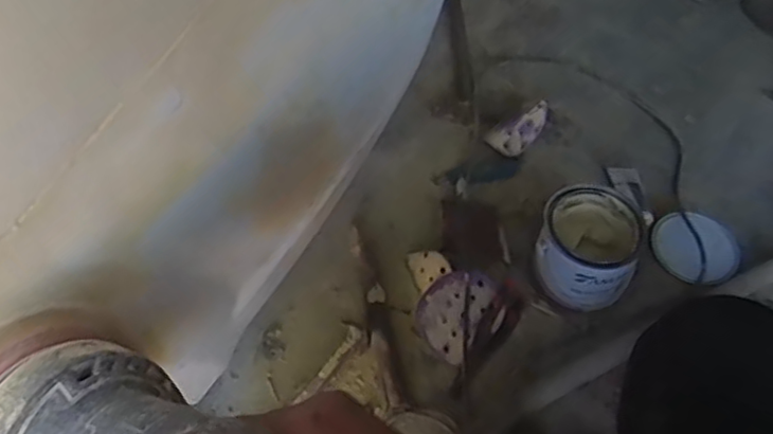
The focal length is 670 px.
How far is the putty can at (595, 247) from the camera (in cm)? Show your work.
Endpoints: (589, 184), (589, 311)
Physical size ≈ 19.4 cm
Size in pixels = 311 - 184 = 127 px
Depth = focal length × physical size / size in pixels = 670 × 19.4 / 127 = 102.3 cm
